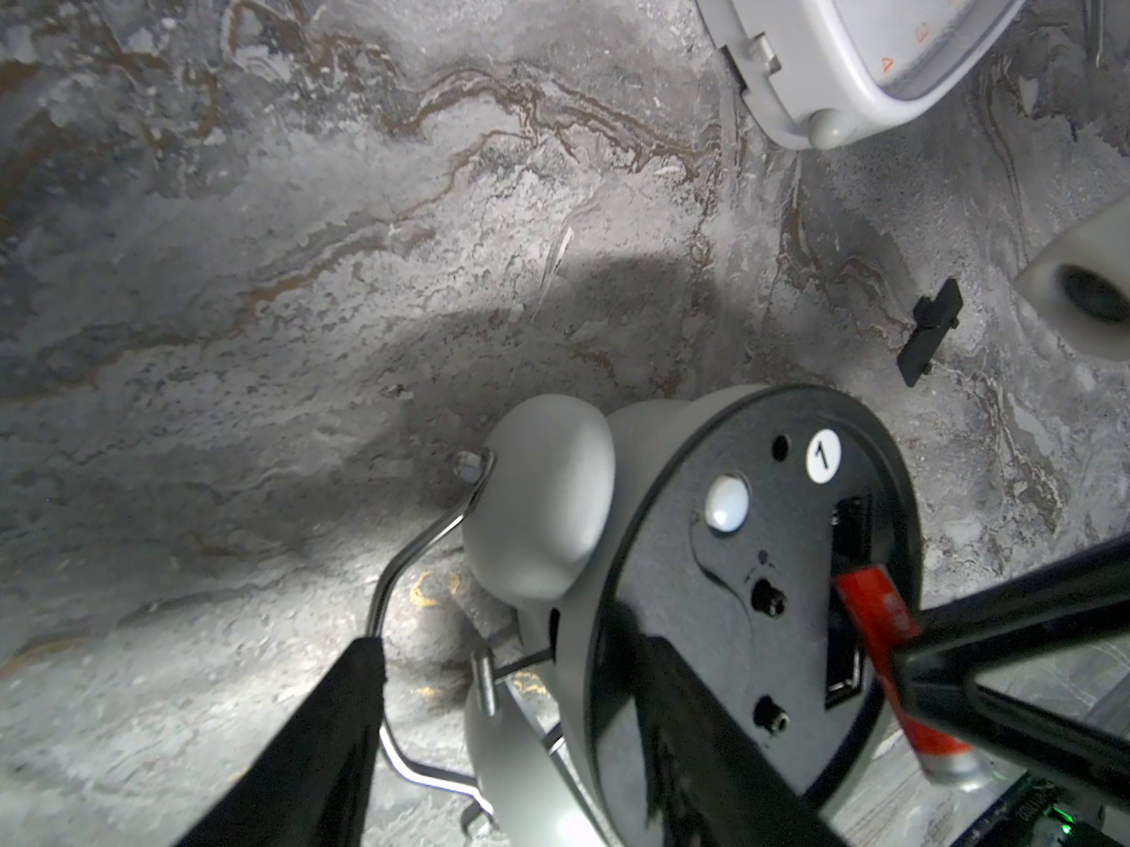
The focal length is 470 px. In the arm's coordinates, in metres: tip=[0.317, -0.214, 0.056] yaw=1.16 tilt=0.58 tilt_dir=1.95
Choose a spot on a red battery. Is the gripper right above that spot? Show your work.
Red battery: at (879, 609)
Spot straight below the gripper: (445, 578)
Gap right in the image ≈ 0.101 m
Gap up in the image ≈ -0.004 m
Image right, in the arm's axes = (cos(yaw), sin(yaw)) = (cos(1.16), sin(1.16)) = (0.399, 0.917)
Image up, in the arm's axes = (-sin(yaw), cos(yaw)) = (-0.917, 0.399)
Move = gap right × image right + gap up × image up = 0.101 × (0.399, 0.917) + (-0.004) × (-0.917, 0.399) = (0.044, 0.091) m
Target = tip + move = (0.317, -0.214) + (0.044, 0.091) = (0.361, -0.123) m
Distance to move = √(0.044² + 0.091²) = 0.101 m
Lined up (within 0.02 m)? 0.101 ≥ 0.02, so no
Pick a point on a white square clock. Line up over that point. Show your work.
White square clock: at (856, 65)
Spot straight below the gripper: (445, 578)
Gap right in the image ≈ 0.111 m
Gap up in the image ≈ 0.137 m
Image right, in the arm's axes = (cos(yaw), sin(yaw)) = (cos(1.16), sin(1.16)) = (0.399, 0.917)
Image up, in the arm's axes = (-sin(yaw), cos(yaw)) = (-0.917, 0.399)
Move = gap right × image right + gap up × image up = 0.111 × (0.399, 0.917) + 0.137 × (-0.917, 0.399) = (-0.081, 0.156) m
Target = tip + move = (0.317, -0.214) + (-0.081, 0.156) = (0.236, -0.058) m
Distance to move = √((-0.081)² + 0.156²) = 0.176 m
Lined up already (within 0.02 m)? 0.176 ≥ 0.02, so no
